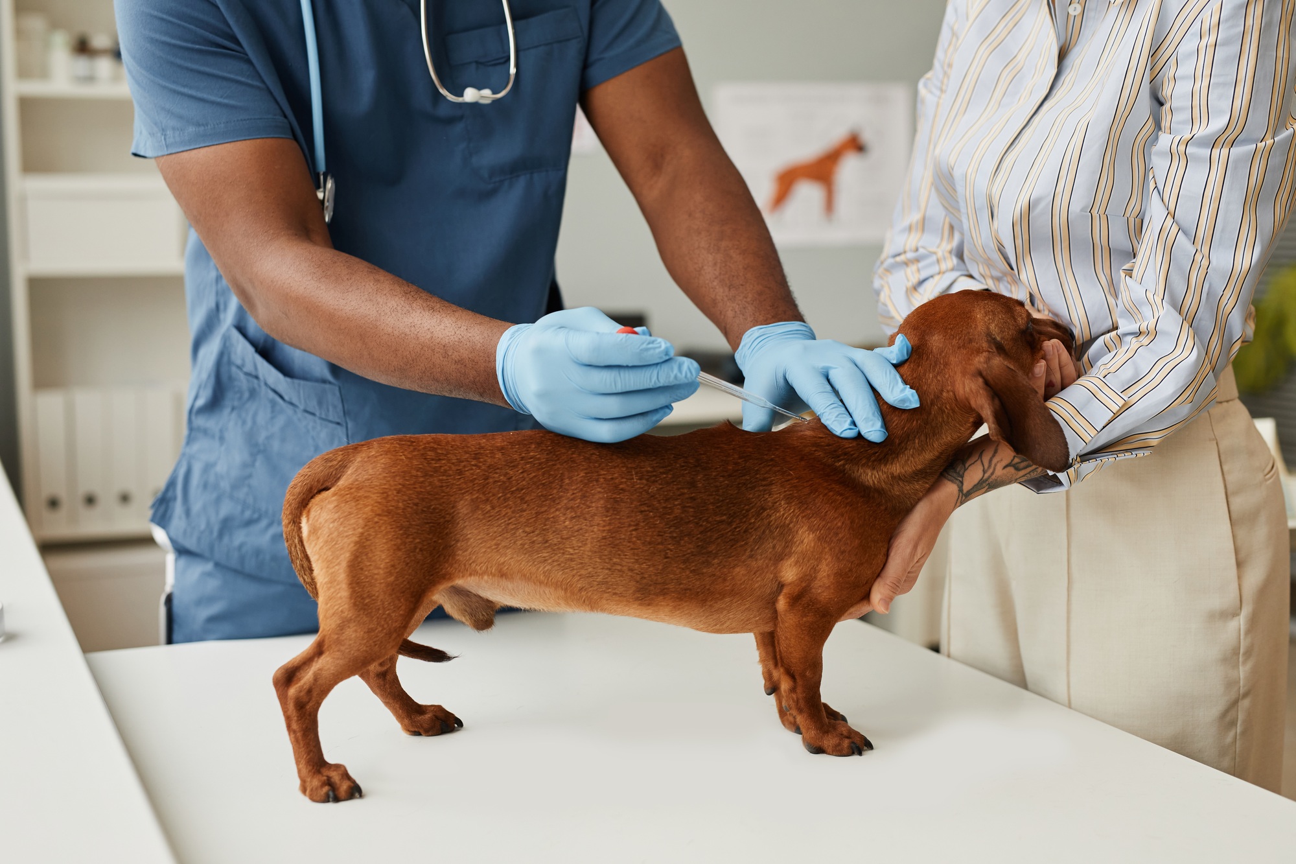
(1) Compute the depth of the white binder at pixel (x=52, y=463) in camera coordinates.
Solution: ~3.2 m
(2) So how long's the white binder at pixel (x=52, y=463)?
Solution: ~0.3 m
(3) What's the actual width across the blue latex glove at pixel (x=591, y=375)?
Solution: ~0.1 m
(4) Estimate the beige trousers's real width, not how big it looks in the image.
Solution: ~0.4 m
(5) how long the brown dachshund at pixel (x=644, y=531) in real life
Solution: ~0.7 m
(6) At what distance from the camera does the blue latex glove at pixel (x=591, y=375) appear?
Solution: ~1.2 m
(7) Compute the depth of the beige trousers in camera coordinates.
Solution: ~1.5 m
